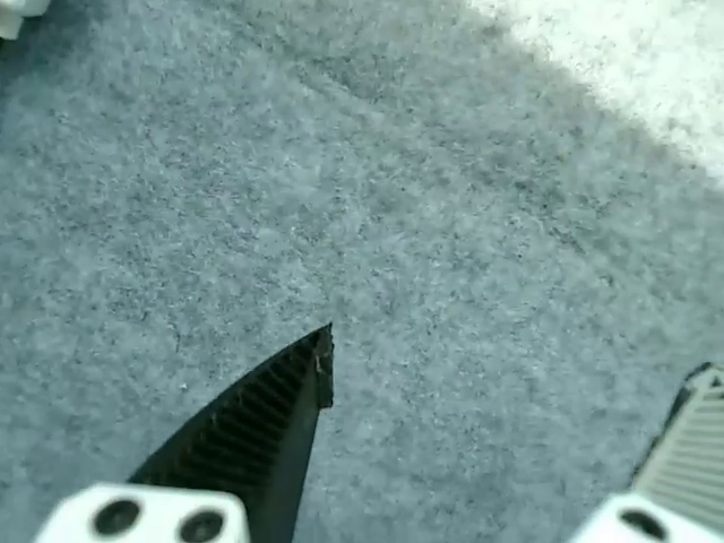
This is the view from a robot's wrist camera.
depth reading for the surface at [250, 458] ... 8.9 cm.
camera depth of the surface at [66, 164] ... 15.1 cm.
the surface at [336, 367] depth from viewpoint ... 15.8 cm.
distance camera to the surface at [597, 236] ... 15.7 cm.
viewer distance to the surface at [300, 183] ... 15.3 cm.
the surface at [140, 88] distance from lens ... 14.9 cm.
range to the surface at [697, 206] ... 15.6 cm.
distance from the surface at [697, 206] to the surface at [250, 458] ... 14.8 cm.
